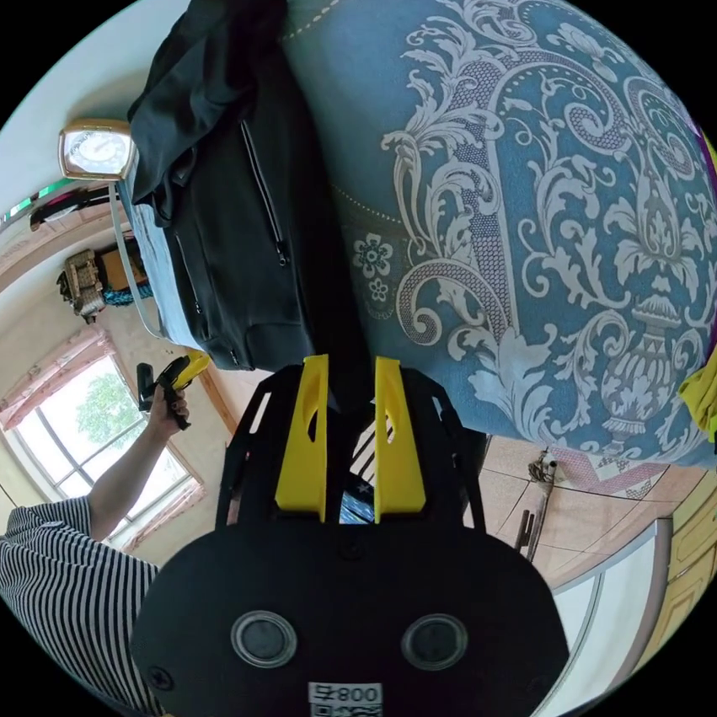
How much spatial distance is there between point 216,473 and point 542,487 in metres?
5.270

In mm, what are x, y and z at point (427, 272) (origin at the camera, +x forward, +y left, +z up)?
(223, -69, 86)

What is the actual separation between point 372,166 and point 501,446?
1306mm

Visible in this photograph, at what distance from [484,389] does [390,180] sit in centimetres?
23.7

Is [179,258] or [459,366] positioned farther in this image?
[179,258]

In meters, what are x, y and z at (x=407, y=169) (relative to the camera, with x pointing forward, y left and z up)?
(0.185, -0.048, 0.183)

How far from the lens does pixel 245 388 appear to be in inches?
127.22

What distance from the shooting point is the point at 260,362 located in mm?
503

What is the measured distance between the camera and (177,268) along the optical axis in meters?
0.603

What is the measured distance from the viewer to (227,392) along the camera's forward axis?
146.02 inches

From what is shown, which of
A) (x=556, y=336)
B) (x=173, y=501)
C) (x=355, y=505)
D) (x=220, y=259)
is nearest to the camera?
(x=556, y=336)

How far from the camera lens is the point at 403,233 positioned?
0.220 meters

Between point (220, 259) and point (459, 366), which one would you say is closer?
point (459, 366)

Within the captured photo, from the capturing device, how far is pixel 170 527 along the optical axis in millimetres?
3204

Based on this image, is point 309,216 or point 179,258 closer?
point 309,216

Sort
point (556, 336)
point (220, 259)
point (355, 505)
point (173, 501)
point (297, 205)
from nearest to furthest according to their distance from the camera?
point (556, 336) < point (297, 205) < point (220, 259) < point (355, 505) < point (173, 501)

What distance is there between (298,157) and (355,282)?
0.167 metres

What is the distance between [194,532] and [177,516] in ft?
1.901

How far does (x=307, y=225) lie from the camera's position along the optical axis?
237mm

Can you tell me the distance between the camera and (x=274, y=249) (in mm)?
327

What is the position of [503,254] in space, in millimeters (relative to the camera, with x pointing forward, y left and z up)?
(170, -124, 90)

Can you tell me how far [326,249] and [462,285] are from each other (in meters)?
0.155

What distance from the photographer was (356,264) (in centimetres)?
27.1
